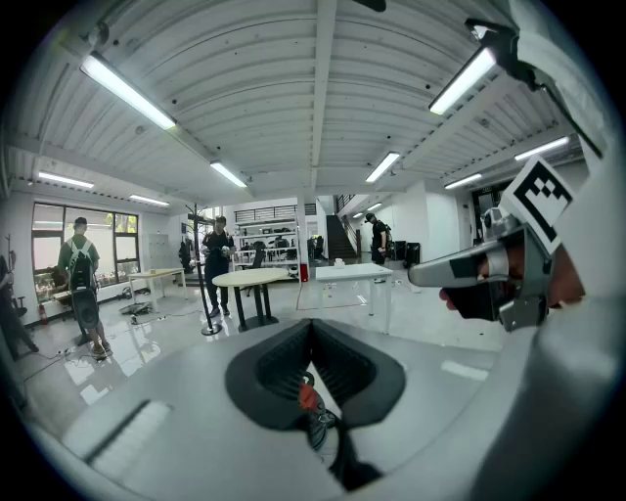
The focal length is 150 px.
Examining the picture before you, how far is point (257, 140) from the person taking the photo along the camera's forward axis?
6.551 feet

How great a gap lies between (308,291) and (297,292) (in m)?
0.245

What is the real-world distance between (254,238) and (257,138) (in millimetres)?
2666

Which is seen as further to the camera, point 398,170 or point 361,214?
point 361,214

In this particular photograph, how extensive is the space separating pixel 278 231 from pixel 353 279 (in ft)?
10.130

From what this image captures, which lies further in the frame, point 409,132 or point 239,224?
point 239,224

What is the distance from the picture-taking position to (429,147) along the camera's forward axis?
6.029 ft

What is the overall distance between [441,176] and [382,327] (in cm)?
436.9

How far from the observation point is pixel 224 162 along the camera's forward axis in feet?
8.021

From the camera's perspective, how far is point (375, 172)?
2.614m

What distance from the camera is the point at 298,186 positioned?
13.769 ft

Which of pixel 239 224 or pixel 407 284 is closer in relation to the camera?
pixel 407 284

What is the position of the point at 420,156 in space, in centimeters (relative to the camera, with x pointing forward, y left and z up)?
(213.9, -205.7, 180.9)

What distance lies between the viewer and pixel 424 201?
3.654 meters

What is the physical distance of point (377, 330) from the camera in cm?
153.6

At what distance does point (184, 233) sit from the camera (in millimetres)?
4719

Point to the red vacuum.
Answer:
[307,396]

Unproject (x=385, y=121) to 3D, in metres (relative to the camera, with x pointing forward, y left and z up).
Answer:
(1.631, -1.102, 1.918)
